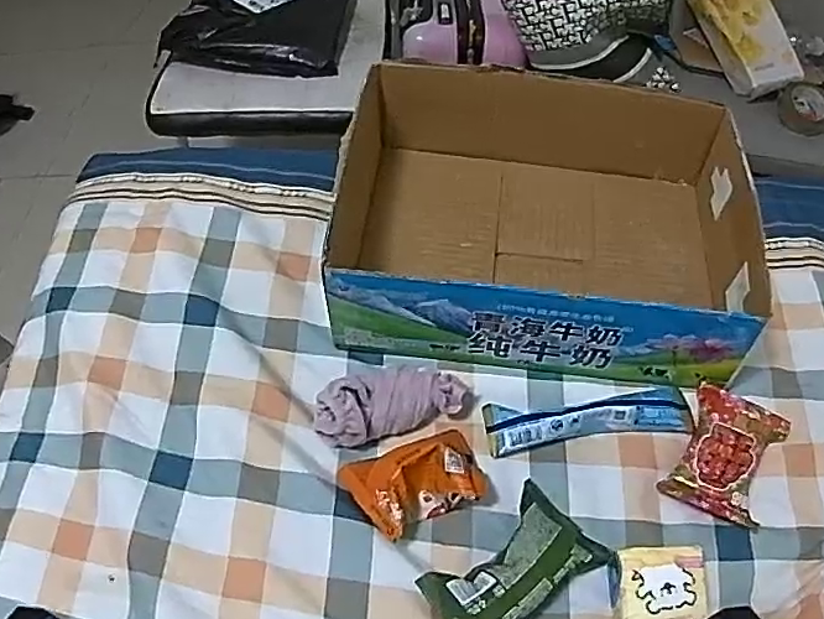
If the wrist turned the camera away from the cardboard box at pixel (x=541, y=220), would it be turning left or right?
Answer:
left
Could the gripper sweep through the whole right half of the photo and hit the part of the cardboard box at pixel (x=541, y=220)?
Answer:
yes
